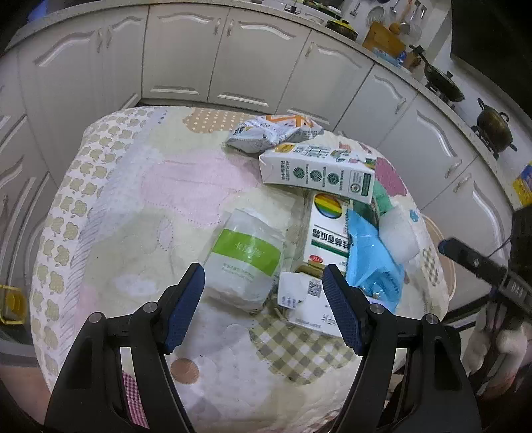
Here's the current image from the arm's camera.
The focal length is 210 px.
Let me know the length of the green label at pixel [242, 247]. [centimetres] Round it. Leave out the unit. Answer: 5
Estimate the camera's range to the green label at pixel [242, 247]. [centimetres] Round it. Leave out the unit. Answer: 15
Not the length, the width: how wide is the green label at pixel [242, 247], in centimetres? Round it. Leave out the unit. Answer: 2
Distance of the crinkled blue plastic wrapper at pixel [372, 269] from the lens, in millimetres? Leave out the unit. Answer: 157
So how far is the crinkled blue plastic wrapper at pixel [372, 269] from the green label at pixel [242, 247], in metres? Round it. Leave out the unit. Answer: 0.11
